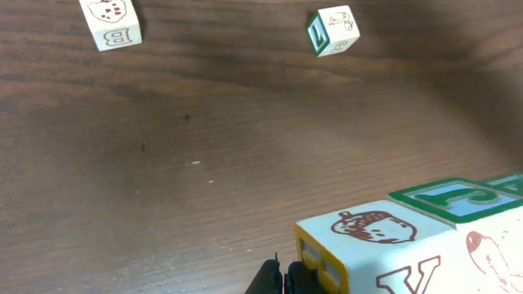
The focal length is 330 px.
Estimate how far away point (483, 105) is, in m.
0.350
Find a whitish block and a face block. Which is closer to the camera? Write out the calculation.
Whitish block: pixel (105, 2), depth: about 21.4 cm
Face block: pixel (376, 248), depth: about 8.2 cm
Depths: 8.2 < 21.4
Answer: face block
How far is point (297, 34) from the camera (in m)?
0.292
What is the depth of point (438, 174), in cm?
31.4
